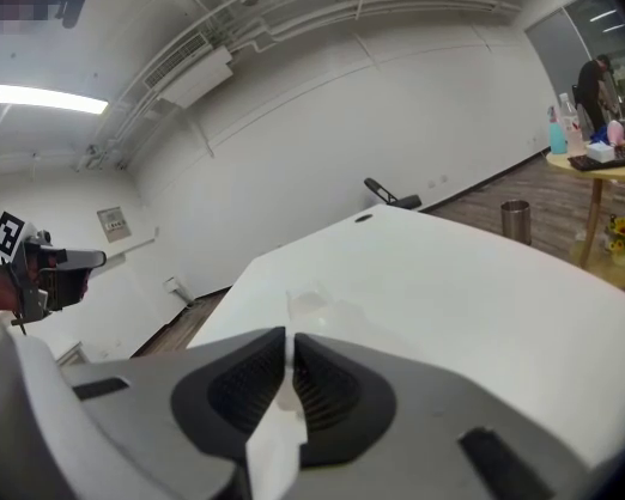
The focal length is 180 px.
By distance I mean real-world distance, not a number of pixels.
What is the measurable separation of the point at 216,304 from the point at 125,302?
4.906 feet

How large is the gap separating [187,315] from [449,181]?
4749 millimetres

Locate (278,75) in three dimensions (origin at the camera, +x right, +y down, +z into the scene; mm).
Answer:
(-398, -2426, 1866)

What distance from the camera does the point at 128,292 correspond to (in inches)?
77.76

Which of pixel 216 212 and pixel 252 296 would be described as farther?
pixel 216 212

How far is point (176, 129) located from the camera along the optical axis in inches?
82.24

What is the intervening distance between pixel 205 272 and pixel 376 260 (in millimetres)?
3294

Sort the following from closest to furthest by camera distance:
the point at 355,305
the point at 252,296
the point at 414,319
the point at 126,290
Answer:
the point at 414,319
the point at 355,305
the point at 252,296
the point at 126,290

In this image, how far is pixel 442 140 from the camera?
2.080 metres

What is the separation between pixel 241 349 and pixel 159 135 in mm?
3822

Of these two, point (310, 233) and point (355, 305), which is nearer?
point (355, 305)

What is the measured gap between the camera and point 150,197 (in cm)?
247.6

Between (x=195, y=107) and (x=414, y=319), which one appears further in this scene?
(x=195, y=107)

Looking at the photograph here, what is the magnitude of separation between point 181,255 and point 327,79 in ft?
12.226

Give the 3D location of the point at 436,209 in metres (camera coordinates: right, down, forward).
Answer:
(1.821, -0.558, 2.396)

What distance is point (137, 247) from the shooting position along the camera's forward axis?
7.527ft

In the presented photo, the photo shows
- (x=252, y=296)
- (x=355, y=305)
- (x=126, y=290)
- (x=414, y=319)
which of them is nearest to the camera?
(x=414, y=319)

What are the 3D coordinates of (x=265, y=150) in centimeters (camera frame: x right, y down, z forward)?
(-63.2, -139.2, 223.9)

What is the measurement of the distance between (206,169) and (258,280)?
2.655 metres

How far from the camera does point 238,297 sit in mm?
477

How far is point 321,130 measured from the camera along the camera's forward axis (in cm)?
213.8

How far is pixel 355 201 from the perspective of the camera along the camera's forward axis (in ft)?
8.018

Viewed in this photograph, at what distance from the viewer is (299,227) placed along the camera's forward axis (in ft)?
8.528
